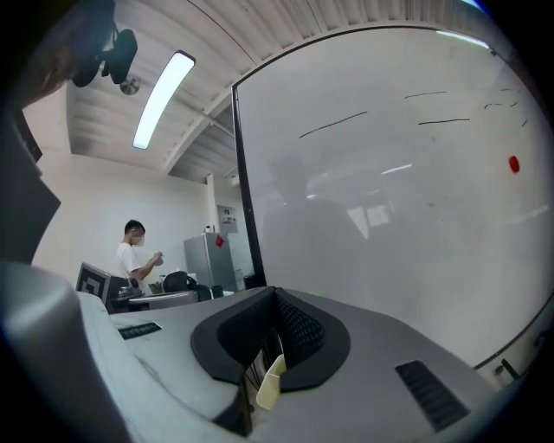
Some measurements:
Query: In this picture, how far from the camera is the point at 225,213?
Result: 301.3 cm.
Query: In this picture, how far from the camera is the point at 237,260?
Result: 292.8 cm.
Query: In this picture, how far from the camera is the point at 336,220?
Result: 18.2 cm.
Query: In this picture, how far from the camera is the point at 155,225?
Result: 183.9 cm.
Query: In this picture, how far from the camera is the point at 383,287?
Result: 14.3 cm.
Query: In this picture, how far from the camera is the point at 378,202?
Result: 15.5 cm.
